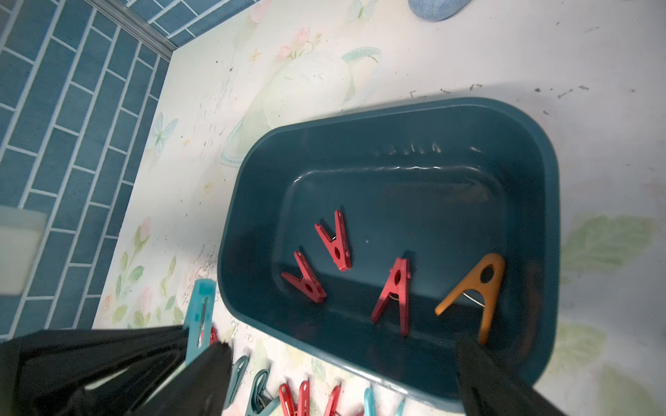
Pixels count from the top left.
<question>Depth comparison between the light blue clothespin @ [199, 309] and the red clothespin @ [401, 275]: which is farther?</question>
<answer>The red clothespin, it's more distant.</answer>
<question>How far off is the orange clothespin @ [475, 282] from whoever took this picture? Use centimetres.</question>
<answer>It's 16.5 centimetres away.</answer>
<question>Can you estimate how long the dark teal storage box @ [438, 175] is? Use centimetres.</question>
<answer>I'd say 24.5 centimetres.</answer>
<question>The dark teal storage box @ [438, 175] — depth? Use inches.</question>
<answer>I'd estimate 8.1 inches.</answer>
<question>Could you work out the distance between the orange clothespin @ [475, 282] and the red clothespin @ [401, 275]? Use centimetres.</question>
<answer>Estimated: 5.2 centimetres.</answer>
